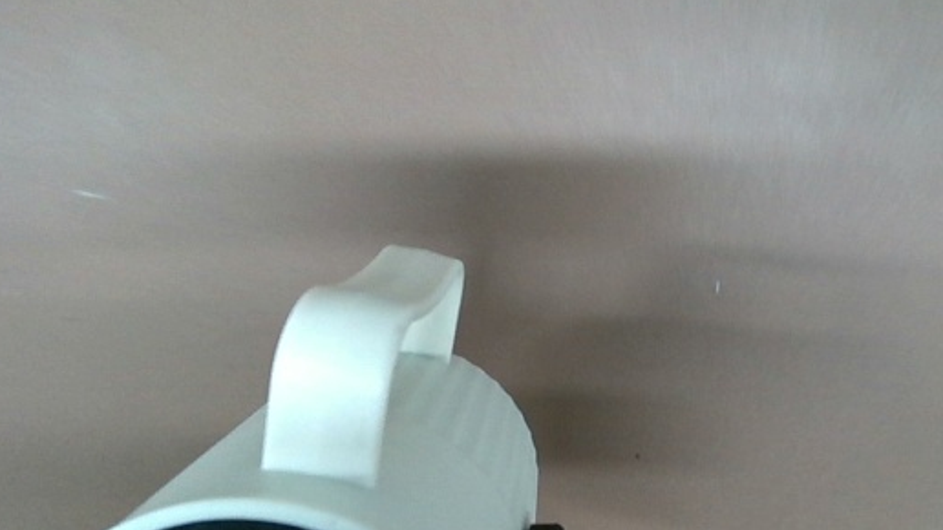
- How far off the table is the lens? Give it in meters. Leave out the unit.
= 0.244
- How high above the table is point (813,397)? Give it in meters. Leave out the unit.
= 0.000
